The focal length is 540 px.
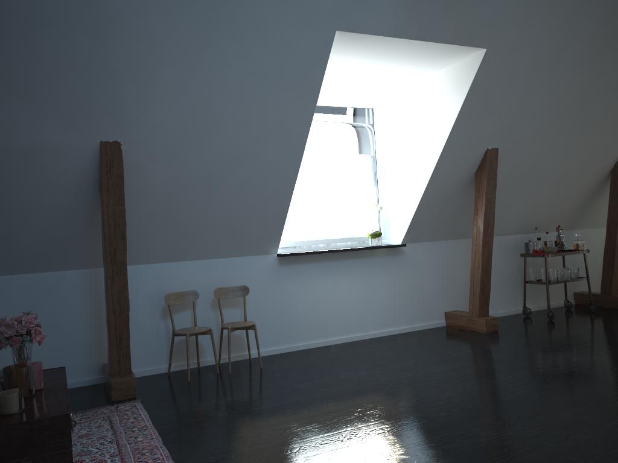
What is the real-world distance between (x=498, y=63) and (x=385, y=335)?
286 centimetres

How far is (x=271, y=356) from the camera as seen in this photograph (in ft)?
16.4

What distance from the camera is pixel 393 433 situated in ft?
9.73

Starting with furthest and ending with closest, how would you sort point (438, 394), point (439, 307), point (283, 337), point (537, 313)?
1. point (537, 313)
2. point (439, 307)
3. point (283, 337)
4. point (438, 394)

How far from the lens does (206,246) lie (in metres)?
4.74

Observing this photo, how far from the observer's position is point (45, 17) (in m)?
3.12

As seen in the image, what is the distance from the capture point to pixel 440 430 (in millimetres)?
2959

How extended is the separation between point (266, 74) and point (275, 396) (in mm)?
2308

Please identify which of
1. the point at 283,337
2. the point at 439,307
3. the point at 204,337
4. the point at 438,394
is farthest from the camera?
the point at 439,307

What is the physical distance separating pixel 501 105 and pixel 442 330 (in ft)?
7.80

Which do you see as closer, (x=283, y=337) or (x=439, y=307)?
(x=283, y=337)

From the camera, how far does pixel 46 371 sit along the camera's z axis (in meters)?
2.86

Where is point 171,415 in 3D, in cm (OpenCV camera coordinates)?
(-90, 120, 349)

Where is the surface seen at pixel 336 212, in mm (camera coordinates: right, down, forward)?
(1128, -781, 21988)

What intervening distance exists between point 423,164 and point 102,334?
3.36 metres

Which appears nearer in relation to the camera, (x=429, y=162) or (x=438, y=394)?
(x=438, y=394)

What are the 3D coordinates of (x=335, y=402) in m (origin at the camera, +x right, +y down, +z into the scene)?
(0.17, 1.14, 3.56)

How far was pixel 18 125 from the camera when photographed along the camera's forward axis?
11.4 ft

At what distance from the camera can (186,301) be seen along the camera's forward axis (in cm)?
466

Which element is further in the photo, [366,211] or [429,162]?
[366,211]

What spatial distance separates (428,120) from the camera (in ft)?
17.2

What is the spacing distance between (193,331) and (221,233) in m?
0.89

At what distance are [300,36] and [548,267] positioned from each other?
4.61 m
